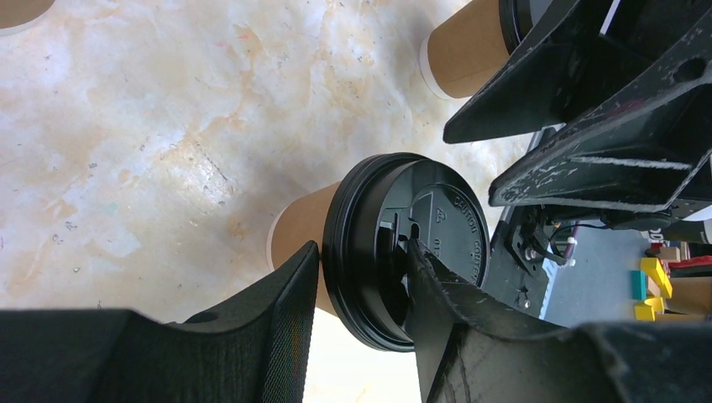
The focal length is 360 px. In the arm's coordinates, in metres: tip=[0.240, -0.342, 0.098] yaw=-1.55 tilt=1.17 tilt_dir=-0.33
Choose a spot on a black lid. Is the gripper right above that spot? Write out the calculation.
Black lid: pixel (404, 199)
Where the gripper would land: (361, 248)
Offset right in the image ≈ 0.007 m
Offset up in the image ≈ 0.019 m
Image right, in the arm's axes = (cos(yaw), sin(yaw)) = (cos(-1.55), sin(-1.55)) = (0.021, -1.000)
Image up, in the arm's axes = (-sin(yaw), cos(yaw)) = (1.000, 0.021)
Move = offset right × image right + offset up × image up = 0.007 × (0.021, -1.000) + 0.019 × (1.000, 0.021) = (0.019, -0.007) m
Target = tip + move = (0.240, -0.342) + (0.019, -0.007) = (0.259, -0.349) m
Distance to move = √(0.019² + (-0.007)²) = 0.02025 m
Lined up (within 0.02 m)? 0.02025 ≥ 0.02, so no
